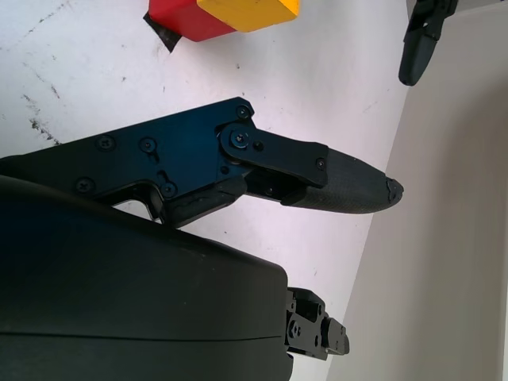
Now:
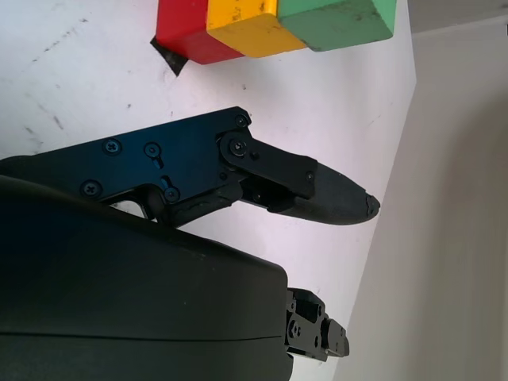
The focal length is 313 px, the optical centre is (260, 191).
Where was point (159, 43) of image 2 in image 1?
[153, 19]
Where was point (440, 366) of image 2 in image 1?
[438, 348]
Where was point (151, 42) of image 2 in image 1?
[144, 18]
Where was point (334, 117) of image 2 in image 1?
[330, 99]
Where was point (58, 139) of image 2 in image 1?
[55, 108]
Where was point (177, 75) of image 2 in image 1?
[170, 51]
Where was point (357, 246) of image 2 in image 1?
[355, 230]
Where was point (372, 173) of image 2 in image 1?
[370, 158]
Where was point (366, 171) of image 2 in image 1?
[364, 156]
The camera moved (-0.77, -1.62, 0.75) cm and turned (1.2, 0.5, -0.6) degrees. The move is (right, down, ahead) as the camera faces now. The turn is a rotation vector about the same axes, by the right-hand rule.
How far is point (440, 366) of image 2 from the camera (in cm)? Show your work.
In image 1: (438, 348)
Lens distortion: small
With the camera's turn undone = (438, 348) rotated by (-1.2, -0.5, 0.6) degrees = (435, 357)
Disparity in y = 357 - 366 = -9 px, too small to triangulate
Depth by eye ≈ 76.1 cm
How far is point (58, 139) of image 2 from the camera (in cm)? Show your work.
In image 1: (55, 108)
Lens distortion: small
With the camera's turn undone = (55, 108) rotated by (-1.2, -0.5, 0.6) degrees = (53, 112)
Disparity in y = 112 - 139 = -27 px
Pixels from centre = 112 - 191 = -79 px
Depth = (focal length * move down - pixels from centre * move ahead) / disparity = (313 * (-1.62) - (-79) * 0.75) / (-27) = (-507.06 - (-59.25)) / (-27) = -447.81 / (-27) = 16.6 cm
